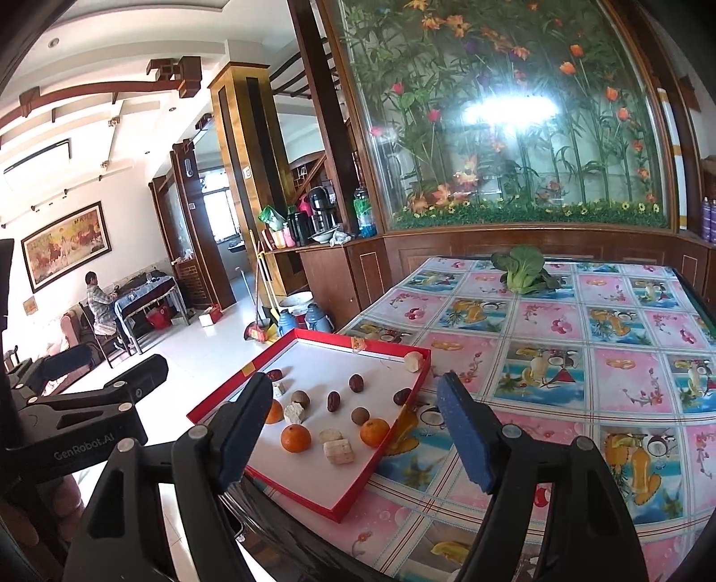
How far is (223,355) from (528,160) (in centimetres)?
265.8

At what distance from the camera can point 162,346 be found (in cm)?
274.4

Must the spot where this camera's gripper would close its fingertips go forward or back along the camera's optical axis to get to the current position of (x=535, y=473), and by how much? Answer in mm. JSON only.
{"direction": "back", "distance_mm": 78}

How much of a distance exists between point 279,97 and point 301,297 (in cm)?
337.5

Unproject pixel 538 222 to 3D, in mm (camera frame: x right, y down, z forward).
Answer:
(920, -403, 1118)

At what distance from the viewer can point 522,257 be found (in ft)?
1.599

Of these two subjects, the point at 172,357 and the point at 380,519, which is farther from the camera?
the point at 172,357

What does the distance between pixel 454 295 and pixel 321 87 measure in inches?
66.46

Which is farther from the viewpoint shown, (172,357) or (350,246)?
(172,357)

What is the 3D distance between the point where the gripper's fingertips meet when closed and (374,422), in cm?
16.8

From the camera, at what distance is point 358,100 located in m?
1.356

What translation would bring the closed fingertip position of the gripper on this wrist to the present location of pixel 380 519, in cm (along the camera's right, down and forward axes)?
(2.1, 15.6, 5.9)

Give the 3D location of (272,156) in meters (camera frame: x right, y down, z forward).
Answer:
(-0.704, -1.255, 2.049)

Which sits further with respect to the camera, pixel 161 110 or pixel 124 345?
pixel 124 345

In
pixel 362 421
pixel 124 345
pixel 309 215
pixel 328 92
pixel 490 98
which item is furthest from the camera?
pixel 124 345

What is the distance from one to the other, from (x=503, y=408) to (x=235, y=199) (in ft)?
8.241

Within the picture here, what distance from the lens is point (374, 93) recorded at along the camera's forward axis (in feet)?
4.304

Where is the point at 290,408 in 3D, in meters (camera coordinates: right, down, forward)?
(-0.081, 0.132, 0.321)

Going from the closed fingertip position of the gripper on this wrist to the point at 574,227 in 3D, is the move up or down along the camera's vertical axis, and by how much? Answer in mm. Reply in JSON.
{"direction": "up", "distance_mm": 395}

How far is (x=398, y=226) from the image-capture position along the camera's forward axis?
160.9 cm

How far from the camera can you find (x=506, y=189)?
1189 mm

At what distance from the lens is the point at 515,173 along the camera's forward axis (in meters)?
1.126

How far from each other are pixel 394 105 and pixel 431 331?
1.443 m

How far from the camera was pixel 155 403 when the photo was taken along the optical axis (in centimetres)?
167.0

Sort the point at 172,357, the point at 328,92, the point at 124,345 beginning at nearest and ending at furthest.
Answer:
the point at 328,92, the point at 172,357, the point at 124,345

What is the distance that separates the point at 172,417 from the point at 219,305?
6.781ft

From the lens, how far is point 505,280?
1.823ft
